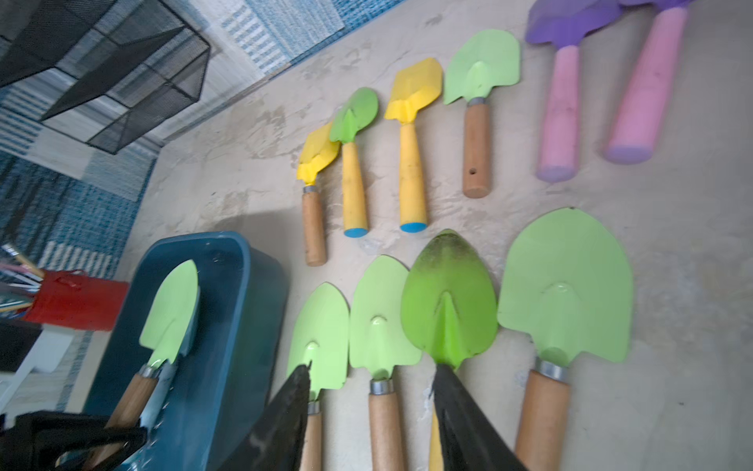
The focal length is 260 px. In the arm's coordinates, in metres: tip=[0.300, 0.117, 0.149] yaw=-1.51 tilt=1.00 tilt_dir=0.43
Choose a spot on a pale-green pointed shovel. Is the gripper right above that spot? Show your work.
Pale-green pointed shovel: at (382, 349)
Going straight down, the gripper lands at: (460, 375)
Gap right in the image ~ -0.058 m
Gap up in the image ~ 0.018 m
Image right, in the arm's axes = (cos(yaw), sin(yaw)) = (cos(-1.51), sin(-1.51)) = (0.061, -0.998)
Image up, in the arm's axes = (-sin(yaw), cos(yaw)) = (0.998, 0.061)
Move = gap right * image right + gap up * image up = -0.058 * (0.061, -0.998) + 0.018 * (0.998, 0.061) = (0.014, 0.059) m
Goal = tip + move = (0.300, 0.117) + (0.014, 0.059) = (0.314, 0.176) m
Distance to move = sqrt(0.014**2 + 0.059**2) = 0.061 m
Lined up (within 0.02 m)? 0.061 >= 0.02, so no
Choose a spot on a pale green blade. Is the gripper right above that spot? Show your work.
Pale green blade: at (566, 296)
Going straight down, the gripper lands at: (460, 375)
Gap right in the image ~ 0.078 m
Gap up in the image ~ 0.045 m
Image right, in the arm's axes = (cos(yaw), sin(yaw)) = (cos(-1.51), sin(-1.51)) = (0.061, -0.998)
Image up, in the arm's axes = (-sin(yaw), cos(yaw)) = (0.998, 0.061)
Move = gap right * image right + gap up * image up = 0.078 * (0.061, -0.998) + 0.045 * (0.998, 0.061) = (0.050, -0.075) m
Goal = tip + move = (0.300, 0.117) + (0.050, -0.075) = (0.350, 0.042) m
Distance to move = sqrt(0.050**2 + (-0.075)**2) = 0.090 m
Lined up (within 0.02 m)? 0.090 >= 0.02, so no
